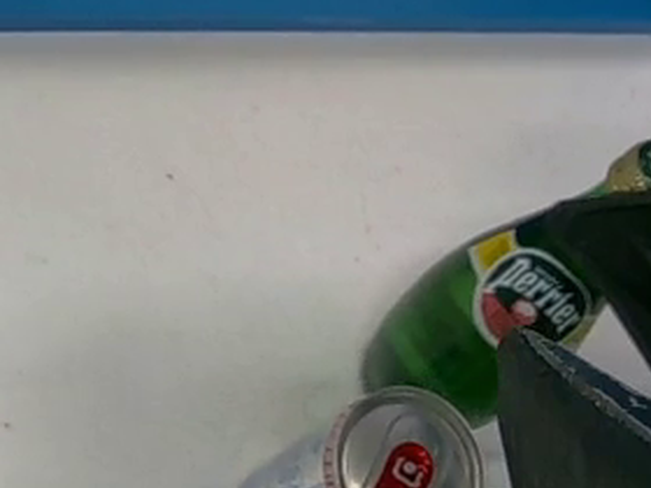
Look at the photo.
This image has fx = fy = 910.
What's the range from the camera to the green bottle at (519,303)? About 0.327 metres
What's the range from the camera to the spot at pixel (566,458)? About 0.117 metres
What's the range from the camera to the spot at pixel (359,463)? About 0.284 metres
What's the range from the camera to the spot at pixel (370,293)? About 0.459 metres
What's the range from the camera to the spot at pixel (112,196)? About 0.433 metres
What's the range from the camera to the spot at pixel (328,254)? About 0.460 metres
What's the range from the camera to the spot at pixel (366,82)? About 0.510 metres
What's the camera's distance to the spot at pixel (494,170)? About 0.515 metres
